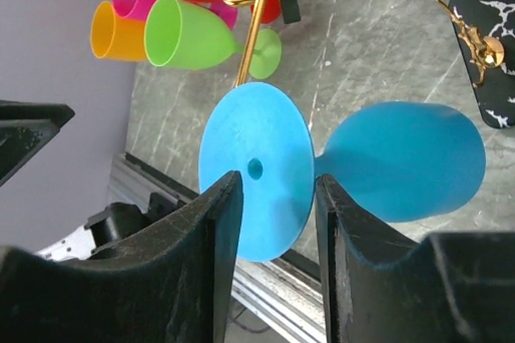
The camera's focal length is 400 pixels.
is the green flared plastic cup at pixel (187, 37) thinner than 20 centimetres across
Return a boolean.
True
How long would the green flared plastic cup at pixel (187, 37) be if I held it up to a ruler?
11.2 centimetres
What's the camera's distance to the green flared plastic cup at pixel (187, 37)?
44.3 centimetres
